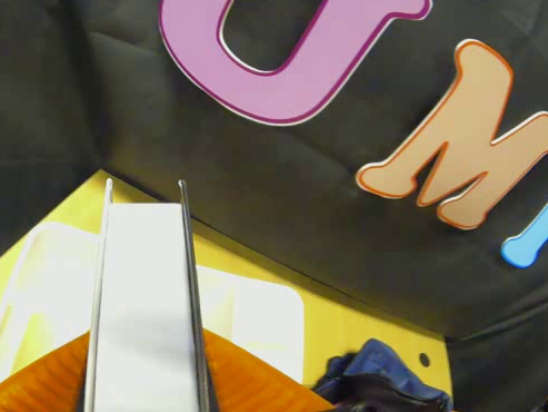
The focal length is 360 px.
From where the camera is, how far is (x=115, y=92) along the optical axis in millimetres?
382

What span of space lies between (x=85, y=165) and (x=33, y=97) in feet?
0.500

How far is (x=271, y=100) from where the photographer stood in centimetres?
36.0

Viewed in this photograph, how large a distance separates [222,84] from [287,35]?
9.3 centimetres

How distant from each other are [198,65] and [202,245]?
324mm

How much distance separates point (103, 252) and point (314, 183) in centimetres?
33.7

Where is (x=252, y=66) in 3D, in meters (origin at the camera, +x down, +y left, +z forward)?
(-0.158, 0.014, 0.335)

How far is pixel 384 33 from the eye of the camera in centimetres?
28.7

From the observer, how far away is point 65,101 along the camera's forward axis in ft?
1.289

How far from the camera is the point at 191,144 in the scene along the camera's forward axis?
43.0 centimetres

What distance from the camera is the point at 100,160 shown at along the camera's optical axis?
48.9cm

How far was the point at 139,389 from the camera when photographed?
0.312 feet

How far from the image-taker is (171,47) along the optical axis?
1.071 feet

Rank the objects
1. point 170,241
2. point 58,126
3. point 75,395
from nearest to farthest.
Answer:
point 75,395 → point 170,241 → point 58,126

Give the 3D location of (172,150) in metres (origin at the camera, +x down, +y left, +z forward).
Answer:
(-0.082, 0.130, 0.444)

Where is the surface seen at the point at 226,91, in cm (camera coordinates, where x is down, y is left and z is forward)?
(-13.7, 4.6, 36.0)

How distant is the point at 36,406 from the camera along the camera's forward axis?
0.232ft

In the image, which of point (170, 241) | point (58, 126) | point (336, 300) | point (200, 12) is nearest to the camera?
point (170, 241)

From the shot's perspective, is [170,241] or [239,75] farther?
[239,75]

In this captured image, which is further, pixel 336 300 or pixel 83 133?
pixel 336 300

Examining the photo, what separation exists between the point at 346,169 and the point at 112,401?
1.233ft

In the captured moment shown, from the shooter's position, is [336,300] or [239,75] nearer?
[239,75]

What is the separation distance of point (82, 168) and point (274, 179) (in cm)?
29.6
